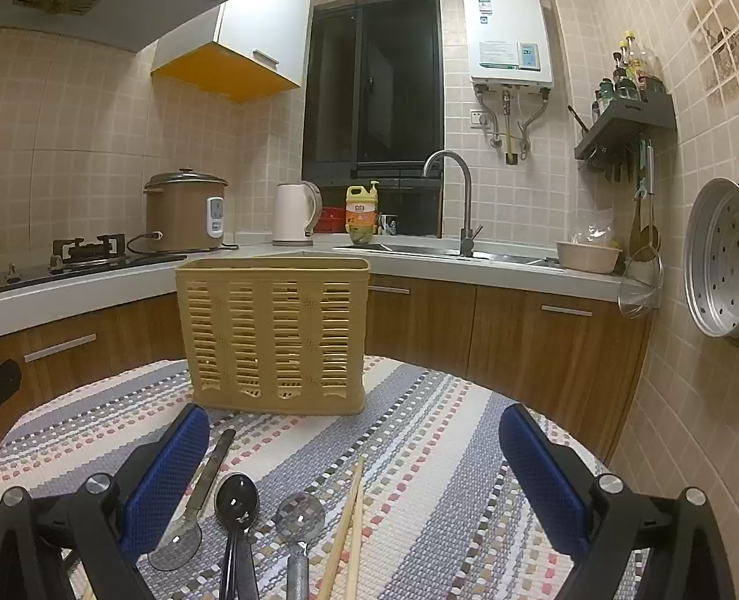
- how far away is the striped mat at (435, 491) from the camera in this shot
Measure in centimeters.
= 23.8
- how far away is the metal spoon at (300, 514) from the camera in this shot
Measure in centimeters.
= 20.9
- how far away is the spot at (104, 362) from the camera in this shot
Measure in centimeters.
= 48.7
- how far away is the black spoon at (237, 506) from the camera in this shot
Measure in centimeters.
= 19.4
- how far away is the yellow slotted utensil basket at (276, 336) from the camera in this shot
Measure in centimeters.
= 31.7
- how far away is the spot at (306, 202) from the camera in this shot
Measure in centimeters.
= 126.3
